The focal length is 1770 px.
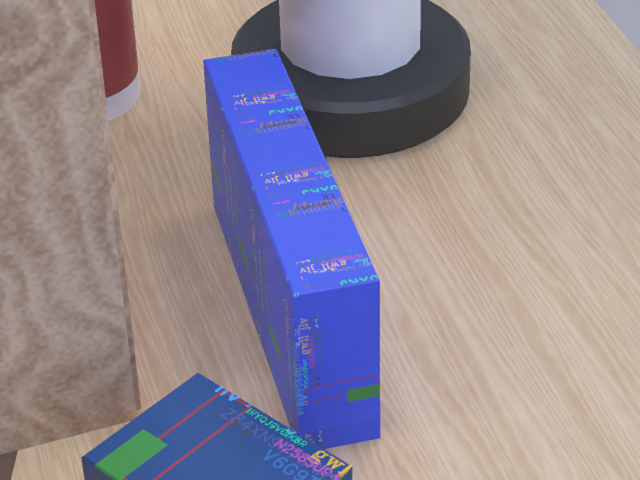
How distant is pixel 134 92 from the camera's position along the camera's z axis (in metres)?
0.984

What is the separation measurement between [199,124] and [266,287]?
0.706 ft

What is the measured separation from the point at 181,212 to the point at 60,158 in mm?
218

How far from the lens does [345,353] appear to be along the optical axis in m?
0.737

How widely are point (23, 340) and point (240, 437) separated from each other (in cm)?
9.9

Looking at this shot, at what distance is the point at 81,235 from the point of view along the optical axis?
2.353ft

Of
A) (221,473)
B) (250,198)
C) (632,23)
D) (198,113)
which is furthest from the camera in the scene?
(632,23)

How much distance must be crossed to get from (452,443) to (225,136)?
178 mm

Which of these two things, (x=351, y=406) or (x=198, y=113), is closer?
(x=351, y=406)

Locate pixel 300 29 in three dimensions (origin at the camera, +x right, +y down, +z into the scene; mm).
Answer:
(-10, -111, 934)

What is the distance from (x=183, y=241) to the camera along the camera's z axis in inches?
34.95

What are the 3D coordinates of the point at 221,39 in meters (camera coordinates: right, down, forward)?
(-0.058, -0.118, 1.041)

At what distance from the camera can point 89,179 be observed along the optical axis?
703mm

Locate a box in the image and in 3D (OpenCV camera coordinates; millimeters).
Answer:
(294, 251), at (-11, 5, 733)

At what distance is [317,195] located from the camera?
76.4 cm

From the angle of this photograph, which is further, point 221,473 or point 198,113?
point 198,113

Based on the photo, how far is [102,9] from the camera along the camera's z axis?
3.064ft

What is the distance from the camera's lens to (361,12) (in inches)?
36.05
